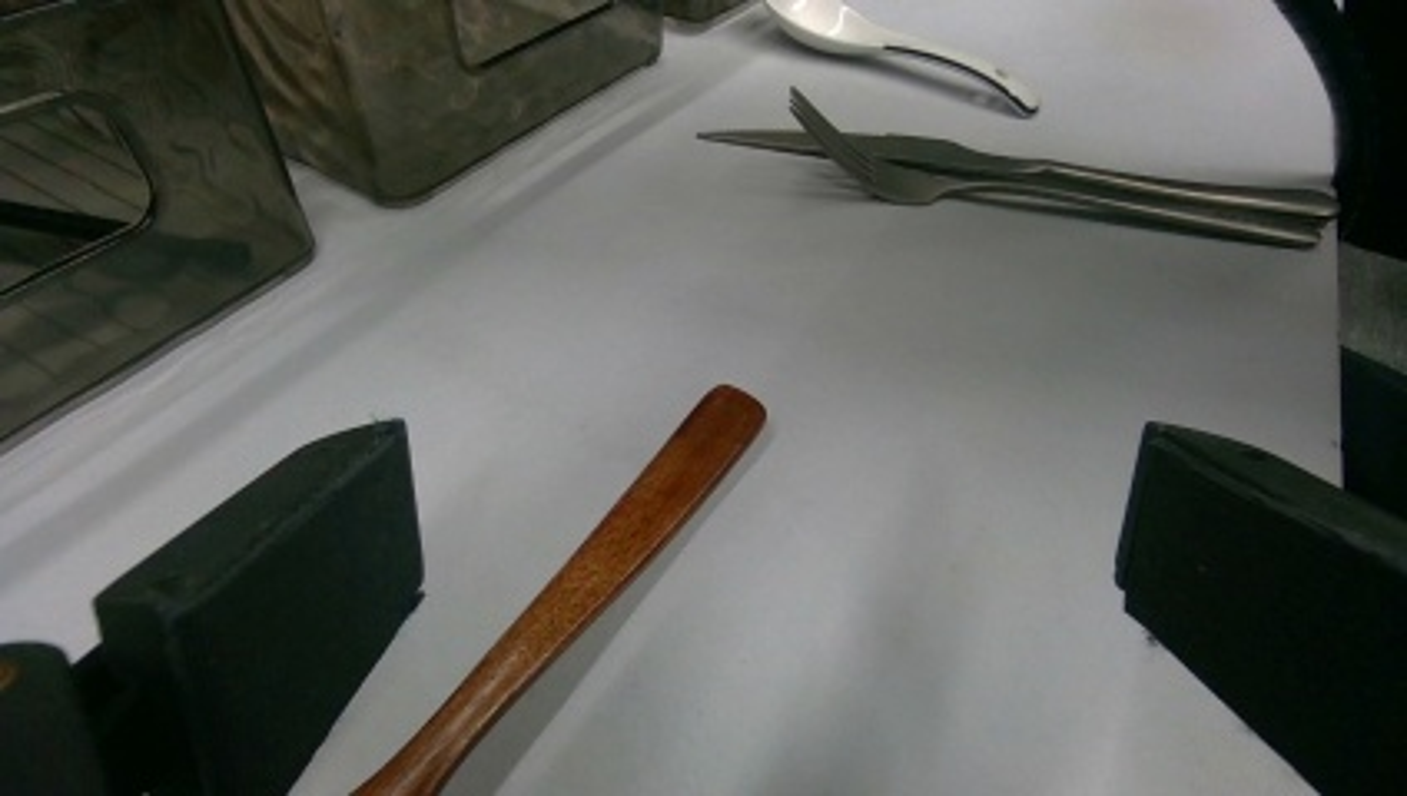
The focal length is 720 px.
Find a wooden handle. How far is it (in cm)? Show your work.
Pixel: (632, 532)
Opposite edges: (545, 588), (588, 625)
Size in pixels = √((588 − 545)² + (625 − 588)²) = 57 px
Physical size ≈ 1.1 cm
Distance from the camera = focal length × physical size / size in pixels = 720 × 1.1 / 57 = 13.9 cm
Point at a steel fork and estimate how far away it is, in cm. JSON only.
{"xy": [930, 177], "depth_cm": 25.4}
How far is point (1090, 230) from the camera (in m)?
0.244
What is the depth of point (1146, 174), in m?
0.272
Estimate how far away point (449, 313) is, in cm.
19.6
